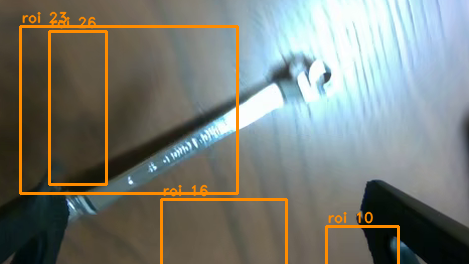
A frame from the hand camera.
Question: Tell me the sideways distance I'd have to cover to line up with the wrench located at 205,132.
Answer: 0.3 cm to the left.

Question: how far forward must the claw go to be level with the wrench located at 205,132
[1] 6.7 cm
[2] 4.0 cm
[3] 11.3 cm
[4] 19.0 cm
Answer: [1]

